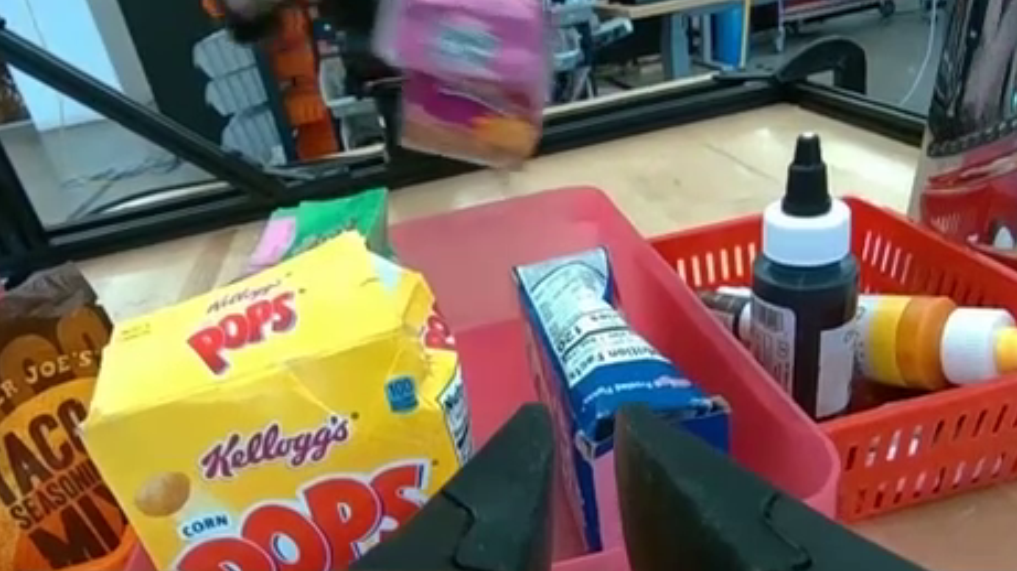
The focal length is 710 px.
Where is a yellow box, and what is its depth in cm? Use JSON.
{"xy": [279, 417], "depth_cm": 13.6}
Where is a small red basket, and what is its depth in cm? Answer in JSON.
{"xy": [945, 444], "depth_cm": 22.0}
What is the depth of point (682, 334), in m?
0.268
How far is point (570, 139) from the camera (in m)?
0.662
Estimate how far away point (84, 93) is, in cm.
58.0
